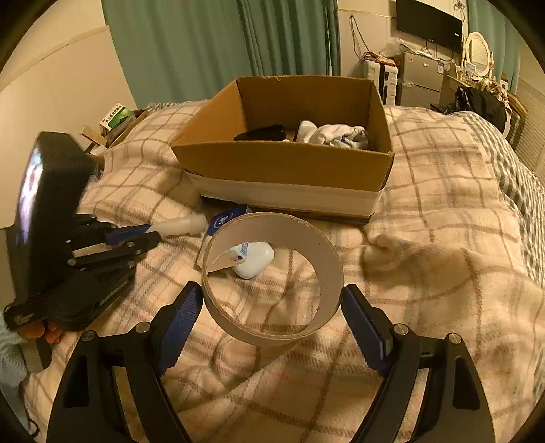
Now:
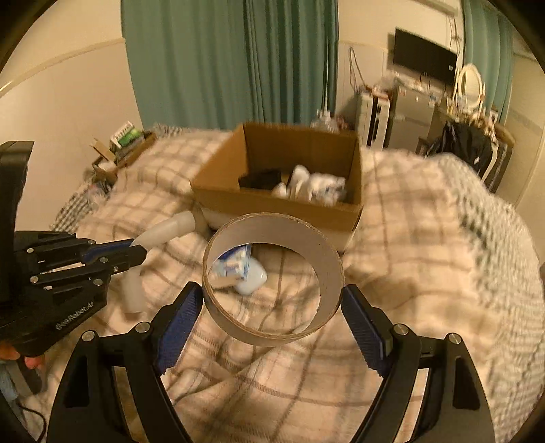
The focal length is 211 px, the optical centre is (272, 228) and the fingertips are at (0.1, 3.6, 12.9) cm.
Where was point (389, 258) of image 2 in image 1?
[426, 225]
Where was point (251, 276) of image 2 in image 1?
[253, 254]
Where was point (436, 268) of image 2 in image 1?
[484, 236]
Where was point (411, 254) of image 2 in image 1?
[451, 219]
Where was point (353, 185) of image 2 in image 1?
[376, 132]
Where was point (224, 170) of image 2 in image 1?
[215, 130]
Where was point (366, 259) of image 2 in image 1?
[399, 226]
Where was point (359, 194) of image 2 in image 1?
[387, 139]
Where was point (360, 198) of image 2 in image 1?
[389, 144]
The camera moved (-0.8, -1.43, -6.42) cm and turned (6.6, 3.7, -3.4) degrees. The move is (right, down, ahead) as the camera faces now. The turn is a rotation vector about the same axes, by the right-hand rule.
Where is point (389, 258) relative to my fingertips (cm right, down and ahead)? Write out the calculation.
Same point in image 1: (426, 225)
Lens distortion: too large to triangulate
Estimated depth ≈ 25.2 cm
Right of the camera ≈ 15.8 cm
Down from the camera ≈ 4.0 cm
Offset = (right, down, depth) - fingertips = (15.8, 4.0, 25.2) - (0.1, 3.6, 12.9) = (15.7, 0.4, 12.3) cm
Between the fingers? no
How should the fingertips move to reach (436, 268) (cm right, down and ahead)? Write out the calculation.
Same point in image 1: (484, 236)
Lens distortion: too large to triangulate
Estimated depth ≈ 19.8 cm
Right of the camera ≈ 20.3 cm
Down from the camera ≈ 4.9 cm
Offset = (right, down, depth) - fingertips = (20.3, 4.9, 19.8) - (0.1, 3.6, 12.9) = (20.2, 1.3, 6.9) cm
Between the fingers? no
